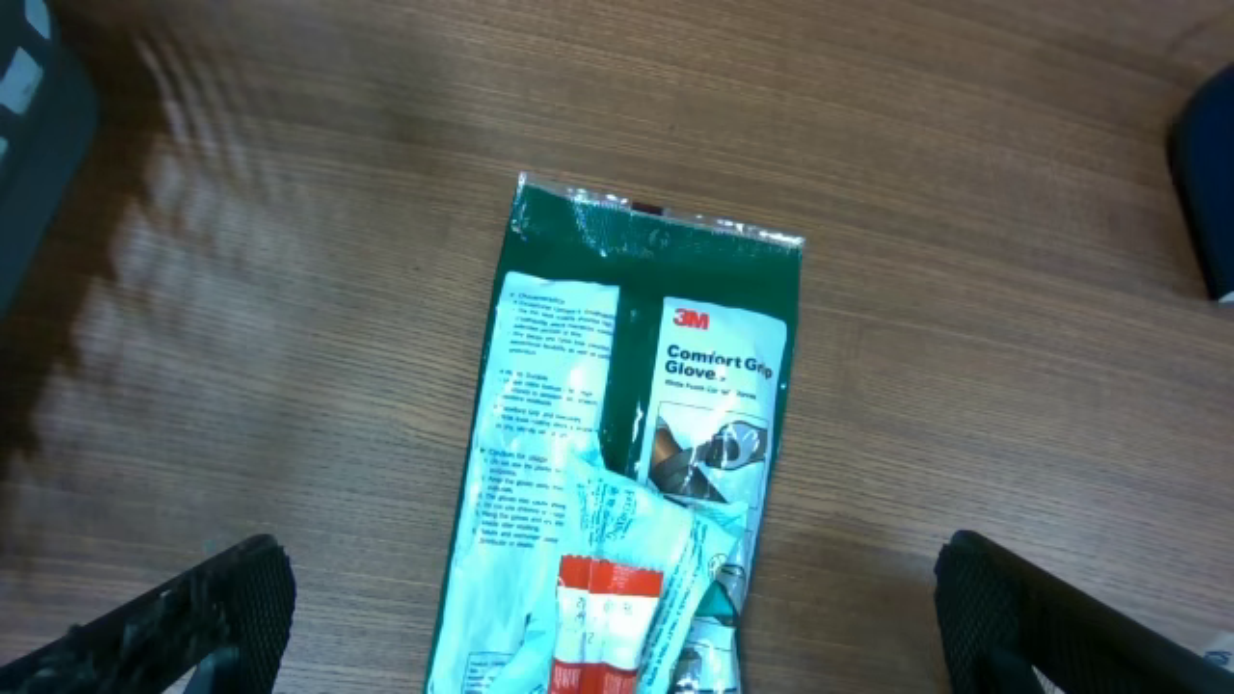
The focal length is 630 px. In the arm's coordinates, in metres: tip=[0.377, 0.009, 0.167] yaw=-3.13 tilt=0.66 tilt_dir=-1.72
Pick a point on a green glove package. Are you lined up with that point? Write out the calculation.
Green glove package: pixel (637, 363)
Where the gripper would land if lowered straight down: (570, 511)
Error right in the picture ≈ 0.029 m
Error up in the picture ≈ 0.061 m
Picture right, in the arm's axes = (cos(yaw), sin(yaw)) = (cos(-3.13), sin(-3.13)) = (-1.000, -0.012)
Picture up, in the arm's axes = (-sin(yaw), cos(yaw)) = (0.012, -1.000)
Move = error right × picture right + error up × picture up = 0.029 × (-1.000, -0.012) + 0.061 × (0.012, -1.000) = (-0.028, -0.061) m
New position = tip + move = (0.377, 0.009) + (-0.028, -0.061) = (0.349, -0.052) m
Distance to move = √((-0.028)² + (-0.061)²) = 0.067 m
Lined up (within 0.02 m)? 0.067 ≥ 0.02, so no
